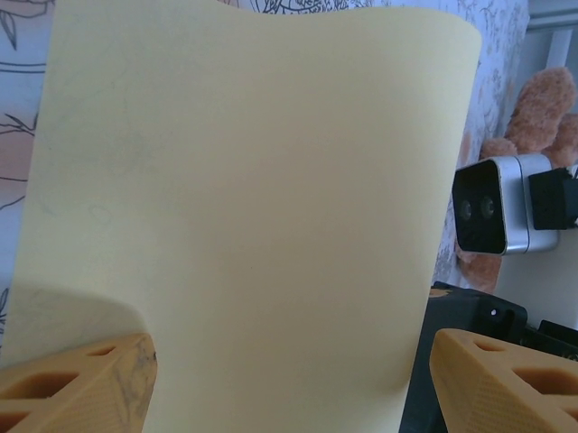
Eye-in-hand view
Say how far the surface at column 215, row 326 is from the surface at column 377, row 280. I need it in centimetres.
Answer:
Looks like 5.4cm.
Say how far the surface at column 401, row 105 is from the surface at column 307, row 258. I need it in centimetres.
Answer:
Looks like 5.6cm.
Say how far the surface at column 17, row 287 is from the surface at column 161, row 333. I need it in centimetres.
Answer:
Looks like 4.0cm.
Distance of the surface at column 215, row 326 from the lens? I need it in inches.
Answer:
Somewhere near 4.3in.
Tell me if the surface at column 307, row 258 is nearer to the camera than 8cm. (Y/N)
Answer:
N
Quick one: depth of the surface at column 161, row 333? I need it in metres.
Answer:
Maybe 0.102m.
